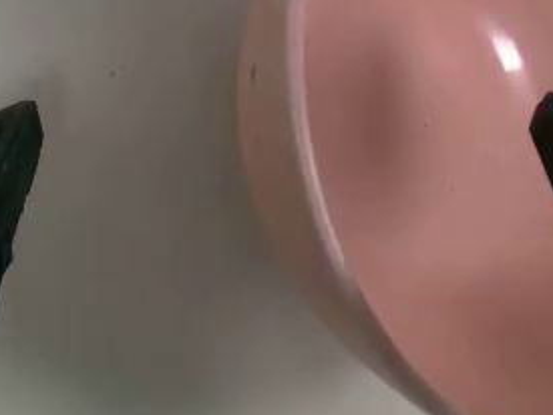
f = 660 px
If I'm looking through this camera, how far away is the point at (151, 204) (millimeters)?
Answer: Approximately 176 millimeters.
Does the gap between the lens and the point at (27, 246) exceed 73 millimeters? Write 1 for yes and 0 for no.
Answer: 1
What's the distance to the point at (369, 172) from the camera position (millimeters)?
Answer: Looks like 193 millimeters.
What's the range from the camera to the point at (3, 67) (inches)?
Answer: About 6.3 inches from the camera.
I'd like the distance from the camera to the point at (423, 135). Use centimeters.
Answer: Its depth is about 19.9 centimeters.
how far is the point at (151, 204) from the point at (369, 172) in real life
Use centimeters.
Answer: Roughly 6.3 centimeters in a straight line.
